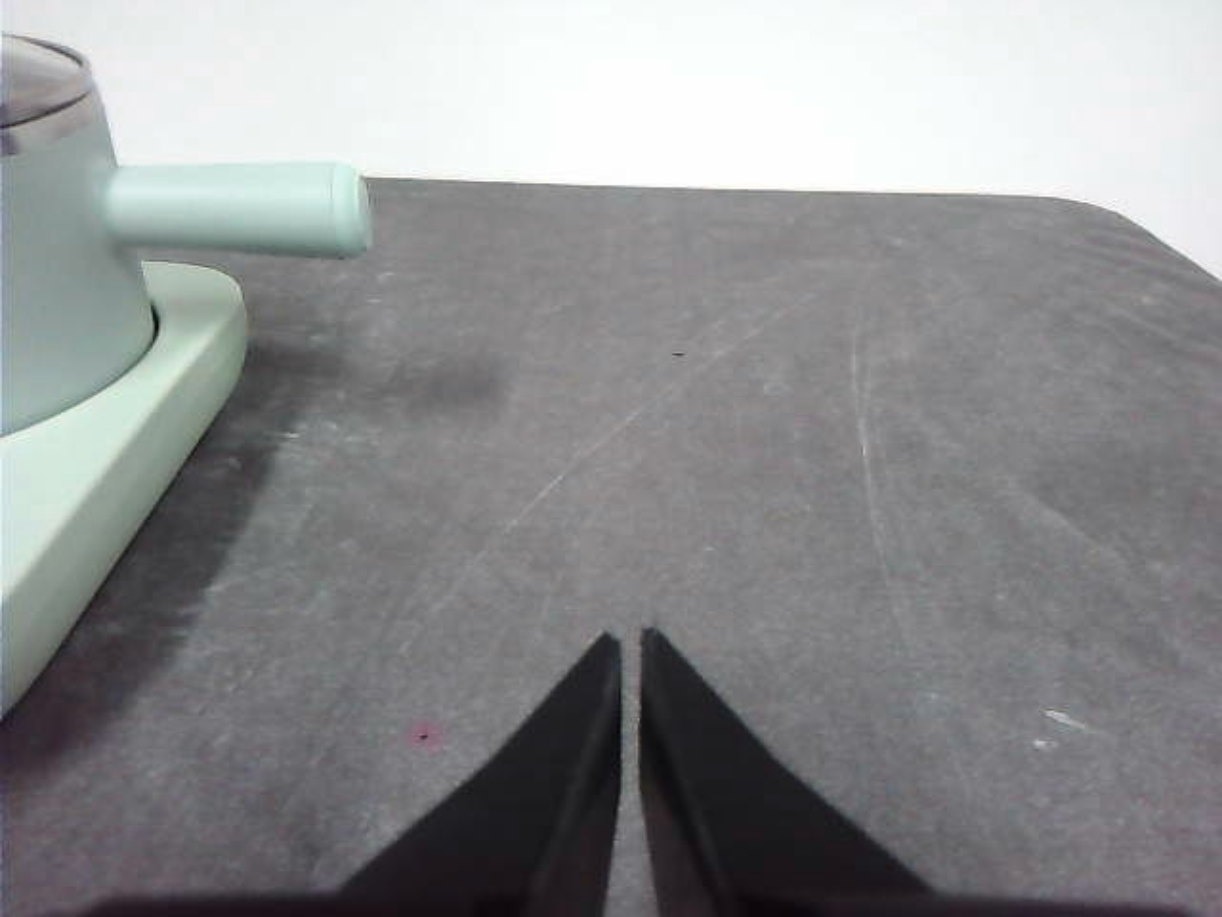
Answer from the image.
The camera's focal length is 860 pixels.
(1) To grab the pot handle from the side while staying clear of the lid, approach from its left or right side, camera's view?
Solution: Right
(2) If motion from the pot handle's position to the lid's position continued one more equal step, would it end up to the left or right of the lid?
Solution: Left
